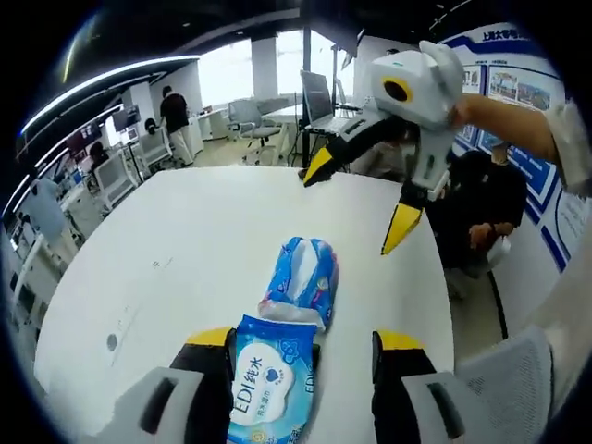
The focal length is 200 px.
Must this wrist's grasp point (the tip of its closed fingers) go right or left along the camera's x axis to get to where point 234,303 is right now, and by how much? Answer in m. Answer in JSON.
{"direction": "left", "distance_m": 0.112}

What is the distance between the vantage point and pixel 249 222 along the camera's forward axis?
43.1 centimetres

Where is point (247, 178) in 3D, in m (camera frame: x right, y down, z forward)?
(-0.189, -0.208, 0.591)

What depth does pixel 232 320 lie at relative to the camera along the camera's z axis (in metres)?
0.27

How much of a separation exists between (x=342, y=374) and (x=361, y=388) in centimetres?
3.4

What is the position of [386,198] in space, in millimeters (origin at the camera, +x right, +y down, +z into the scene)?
(223, -121, 498)

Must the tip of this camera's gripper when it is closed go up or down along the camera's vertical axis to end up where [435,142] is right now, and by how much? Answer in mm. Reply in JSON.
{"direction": "up", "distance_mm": 141}

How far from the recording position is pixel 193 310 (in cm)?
27.6

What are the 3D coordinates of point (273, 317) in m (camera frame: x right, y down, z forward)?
(-0.040, 0.095, 0.230)

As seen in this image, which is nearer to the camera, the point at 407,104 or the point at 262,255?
the point at 407,104

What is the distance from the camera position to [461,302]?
1031 millimetres

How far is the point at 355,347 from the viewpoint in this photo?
0.24 m

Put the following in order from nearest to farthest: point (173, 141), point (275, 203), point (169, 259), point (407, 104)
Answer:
point (407, 104), point (169, 259), point (275, 203), point (173, 141)

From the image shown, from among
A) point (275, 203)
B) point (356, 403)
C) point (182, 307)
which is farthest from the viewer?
point (275, 203)

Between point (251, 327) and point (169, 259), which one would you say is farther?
point (169, 259)

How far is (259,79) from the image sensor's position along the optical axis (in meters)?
3.00

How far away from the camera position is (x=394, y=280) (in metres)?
0.32

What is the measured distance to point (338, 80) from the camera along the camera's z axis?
3.920 feet

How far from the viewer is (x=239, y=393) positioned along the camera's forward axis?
0.16 metres

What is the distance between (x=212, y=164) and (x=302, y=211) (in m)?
2.93

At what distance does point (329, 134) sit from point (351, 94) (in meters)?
3.53

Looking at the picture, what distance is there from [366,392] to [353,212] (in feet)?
1.23

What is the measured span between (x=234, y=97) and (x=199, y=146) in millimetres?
1522

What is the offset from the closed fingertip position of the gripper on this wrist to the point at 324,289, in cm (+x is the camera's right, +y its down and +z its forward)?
(2.7, 1.2, 13.1)

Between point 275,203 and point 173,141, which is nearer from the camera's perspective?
point 275,203

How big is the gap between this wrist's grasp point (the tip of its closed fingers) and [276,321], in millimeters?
116

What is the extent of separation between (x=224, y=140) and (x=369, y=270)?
4515 mm
